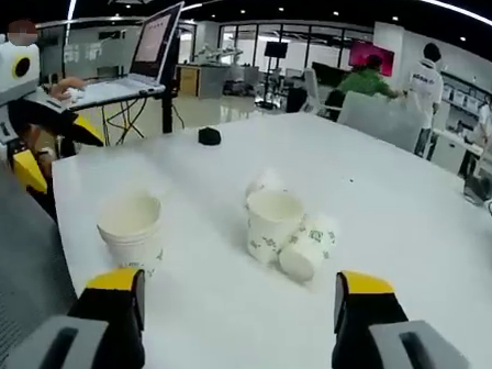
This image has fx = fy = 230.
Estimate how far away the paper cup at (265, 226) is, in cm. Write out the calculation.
True size: about 6.0 cm
Edges: (248, 226), (297, 226)
Apparent size = 297 - 248 = 49 px
Distance from the camera = focal length * true size / apparent size = 230 * 6.0 / 49 = 28.2 cm
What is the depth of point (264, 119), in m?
1.001
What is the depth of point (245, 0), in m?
4.867
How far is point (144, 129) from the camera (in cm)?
286.1
